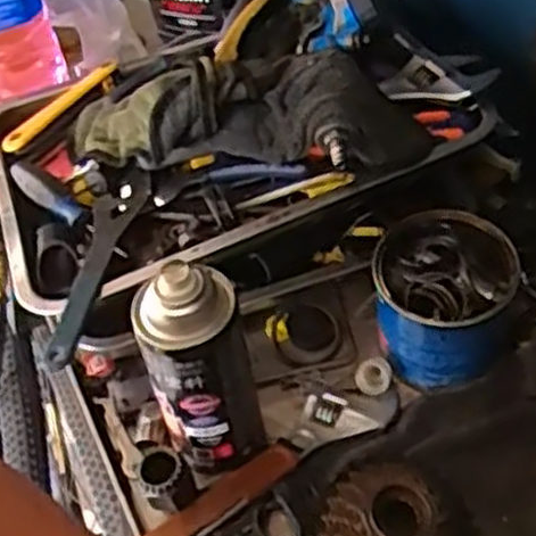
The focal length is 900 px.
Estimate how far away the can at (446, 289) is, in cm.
65.9
